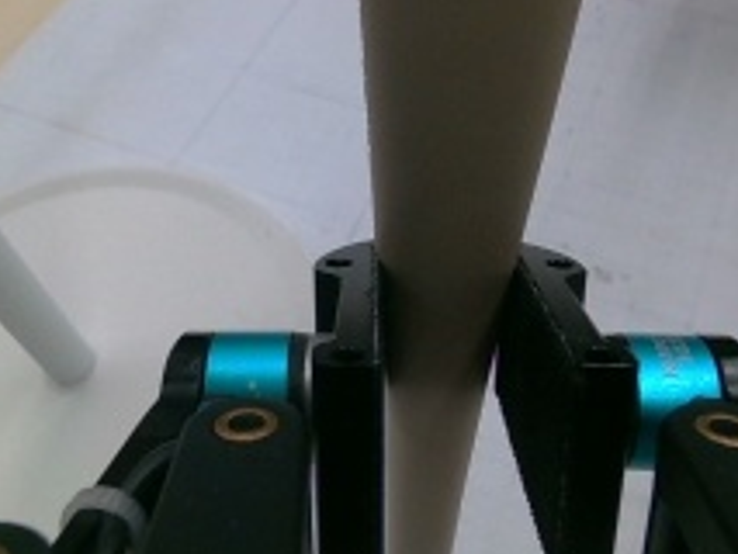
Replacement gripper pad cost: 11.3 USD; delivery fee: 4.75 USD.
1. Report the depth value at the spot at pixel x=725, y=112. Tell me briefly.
378 mm or so.
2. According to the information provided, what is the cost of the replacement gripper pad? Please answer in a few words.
11.3 USD
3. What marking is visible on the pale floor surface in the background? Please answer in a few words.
Thin straight seam lines
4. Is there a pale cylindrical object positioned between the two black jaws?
Yes, a pale cylindrical object is positioned between the two black jaws.
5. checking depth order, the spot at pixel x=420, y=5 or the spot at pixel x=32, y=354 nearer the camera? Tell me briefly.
The spot at pixel x=420, y=5.
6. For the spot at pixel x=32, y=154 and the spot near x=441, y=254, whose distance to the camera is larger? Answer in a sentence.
That's the spot at pixel x=32, y=154.
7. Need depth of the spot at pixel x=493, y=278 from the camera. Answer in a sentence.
That's 95 mm.
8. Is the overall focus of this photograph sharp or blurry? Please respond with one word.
Blurry
